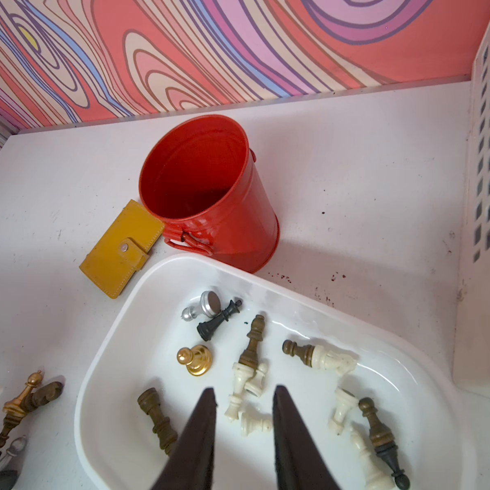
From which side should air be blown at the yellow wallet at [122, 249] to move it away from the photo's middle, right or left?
Right.
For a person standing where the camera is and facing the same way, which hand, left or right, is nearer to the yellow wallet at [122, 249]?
Left.
